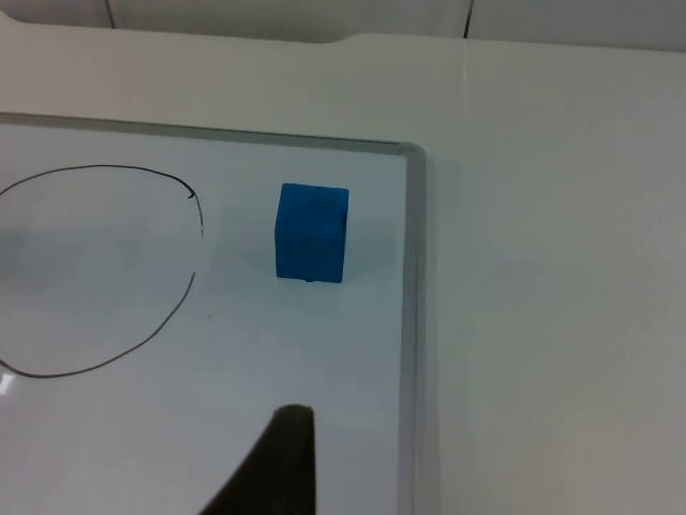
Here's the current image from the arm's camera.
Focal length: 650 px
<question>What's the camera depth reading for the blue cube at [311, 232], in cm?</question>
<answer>44.2</answer>
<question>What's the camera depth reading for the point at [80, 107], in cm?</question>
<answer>61.5</answer>
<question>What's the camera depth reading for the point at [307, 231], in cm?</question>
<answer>44.2</answer>
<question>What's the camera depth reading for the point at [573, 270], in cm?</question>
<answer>49.8</answer>
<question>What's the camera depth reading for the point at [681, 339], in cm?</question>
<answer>45.9</answer>
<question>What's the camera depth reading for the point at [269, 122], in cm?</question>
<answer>60.8</answer>
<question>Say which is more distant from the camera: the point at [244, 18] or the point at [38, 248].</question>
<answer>point at [244, 18]</answer>
